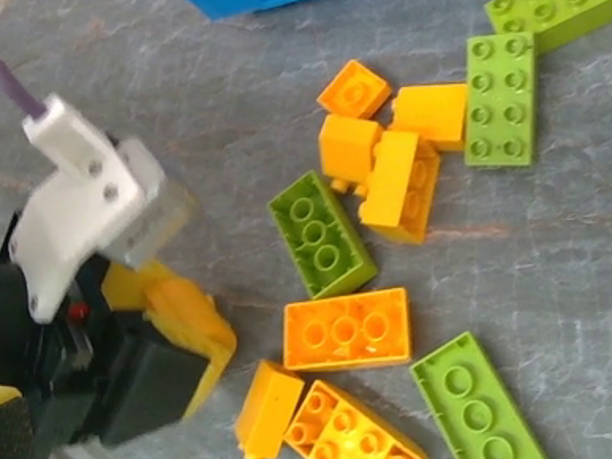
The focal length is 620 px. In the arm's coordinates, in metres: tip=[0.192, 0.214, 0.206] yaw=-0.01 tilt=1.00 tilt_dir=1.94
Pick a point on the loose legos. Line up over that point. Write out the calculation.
Loose legos: at (345, 328)
Going straight down, the gripper lands at: (574, 450)
Offset right in the picture: about -0.093 m
Offset up in the picture: about 0.055 m
Picture right, in the arm's axes = (cos(yaw), sin(yaw)) = (cos(-0.01), sin(-0.01)) = (1.000, -0.010)
Picture up, in the arm's axes = (-sin(yaw), cos(yaw)) = (0.010, 1.000)
Move = offset right * picture right + offset up * picture up = -0.093 * (1.000, -0.010) + 0.055 * (0.010, 1.000) = (-0.092, 0.056) m
Goal = tip + move = (0.192, 0.214) + (-0.092, 0.056) = (0.100, 0.270) m
Length of the move = sqrt((-0.092)^2 + 0.056^2) = 0.108 m
Lined up before the move (within 0.02 m)? 0.108 >= 0.02, so no
